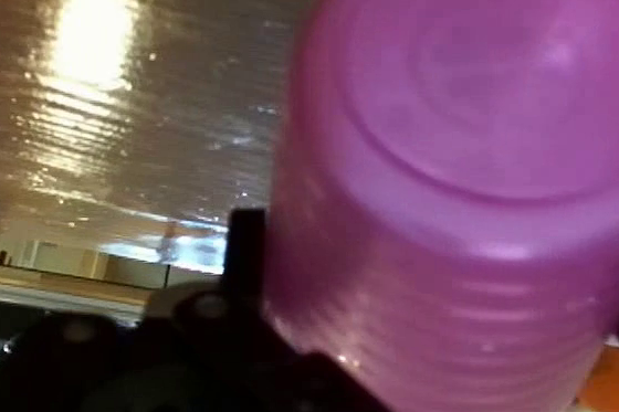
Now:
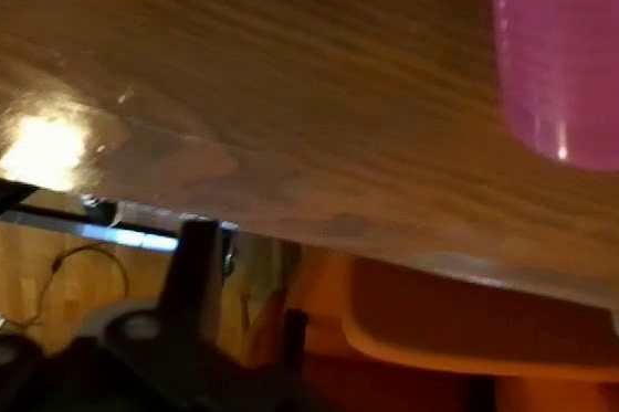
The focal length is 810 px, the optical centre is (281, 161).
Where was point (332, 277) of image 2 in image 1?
hidden
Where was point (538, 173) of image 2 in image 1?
hidden
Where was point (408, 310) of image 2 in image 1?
hidden
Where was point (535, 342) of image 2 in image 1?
hidden
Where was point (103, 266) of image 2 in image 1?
hidden
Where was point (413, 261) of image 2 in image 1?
hidden
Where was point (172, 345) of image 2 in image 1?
on the gripper
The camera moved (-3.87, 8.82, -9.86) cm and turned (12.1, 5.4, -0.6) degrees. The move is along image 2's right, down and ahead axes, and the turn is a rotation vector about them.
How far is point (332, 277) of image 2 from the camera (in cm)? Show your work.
Match in image 1: hidden, so can't triangulate
Depth by eye: about 153.7 cm
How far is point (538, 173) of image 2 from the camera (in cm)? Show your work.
Match in image 1: hidden, so can't triangulate
Depth by eye: about 36.7 cm
